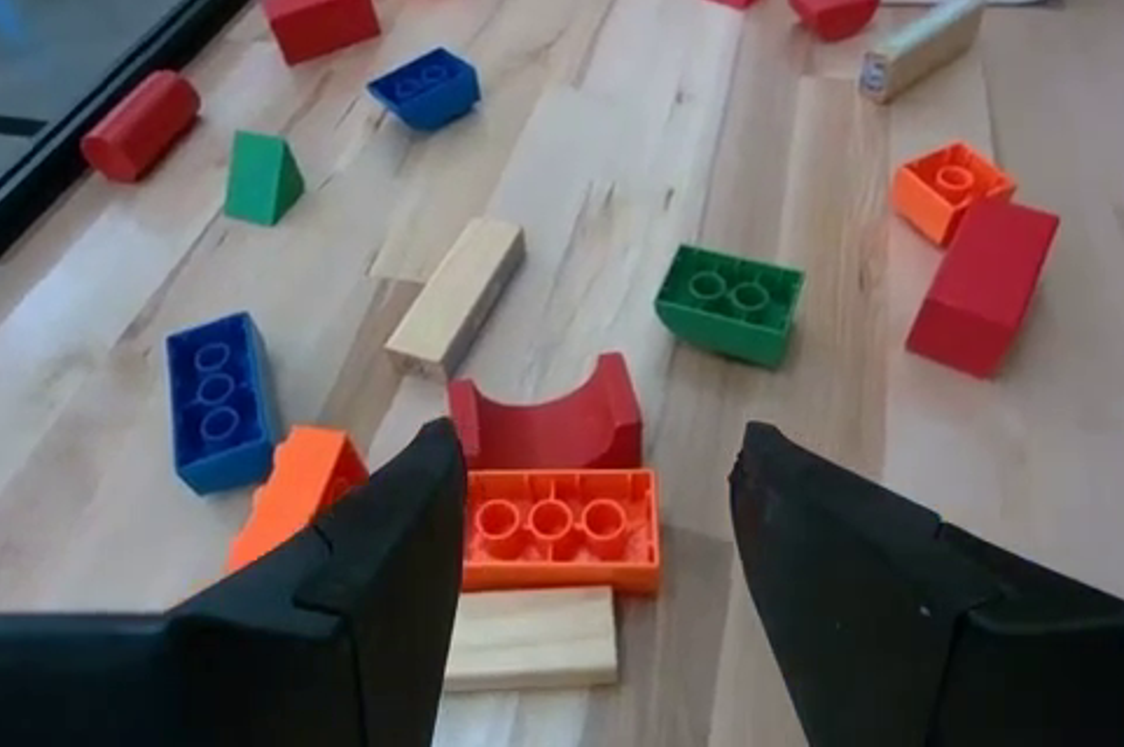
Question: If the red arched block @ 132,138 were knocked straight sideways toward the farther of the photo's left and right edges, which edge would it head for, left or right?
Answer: right

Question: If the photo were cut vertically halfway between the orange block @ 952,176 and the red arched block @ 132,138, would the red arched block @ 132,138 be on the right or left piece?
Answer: left

